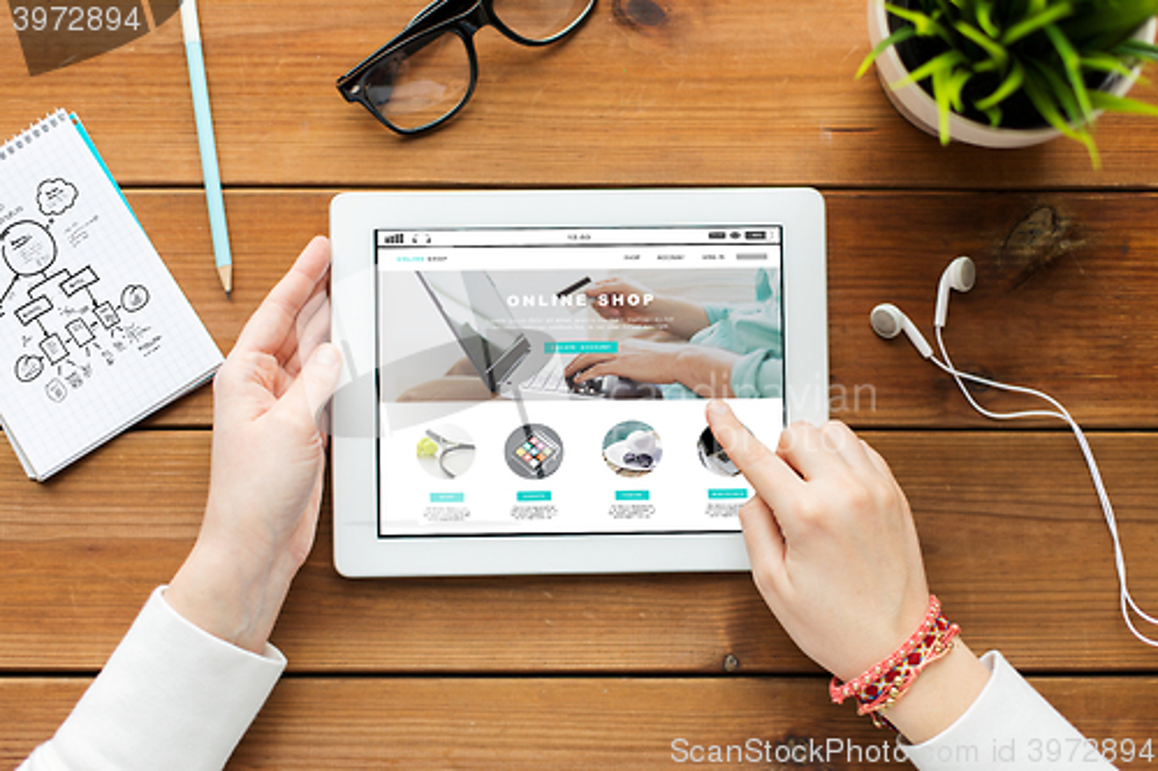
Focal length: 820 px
What's the distance to the white sleeve at column 163, row 700 from the camera position? Round it. Spell it out.
Answer: thirty-seven centimetres
What's the depth of the earbud at column 957, row 283 in this frame? Round it. Spell it out.
Answer: forty centimetres
Between the red beaded bracelet and the eyeglass lens at column 420, row 82, what's closest to the camera?
Answer: the red beaded bracelet
Give me the depth of the spot at column 719, row 26. Round it. Spell it out.
Answer: forty-two centimetres
What's the z-distance of the spot at column 376, row 237 from the camera? Round it. Spell it out.
Answer: forty centimetres
From the camera, how far is the tablet computer? Round it. Spell it out.
Answer: forty centimetres
Distance between the spot at column 482, row 644 and the earbud at column 957, row 283 please
Round it. Spell it out.
Answer: twenty-nine centimetres
Give me the direct distance from the eyeglass lens at column 420, row 82 to the tablet computer at column 563, row 373. Round it. Spell it out.
Answer: sixteen centimetres
